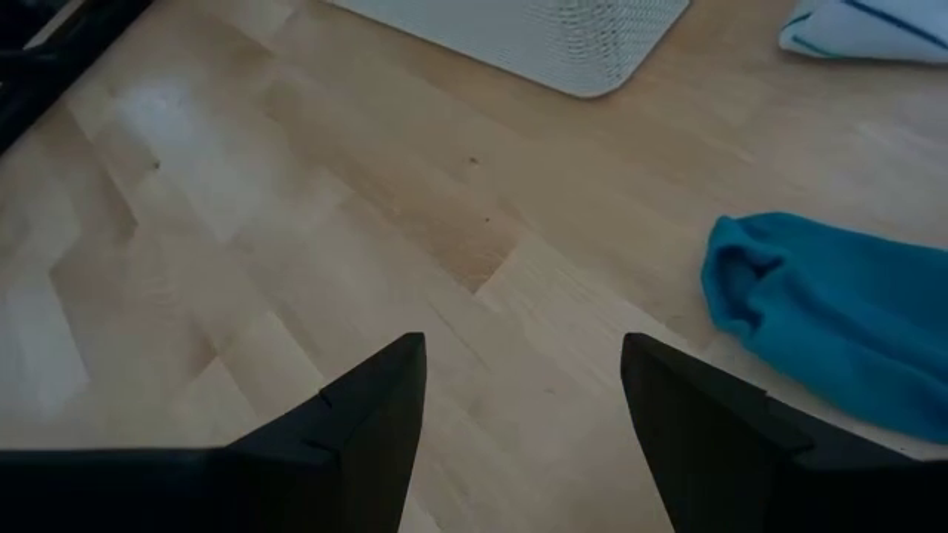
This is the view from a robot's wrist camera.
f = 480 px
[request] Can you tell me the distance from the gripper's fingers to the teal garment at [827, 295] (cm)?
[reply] About 14.5cm.
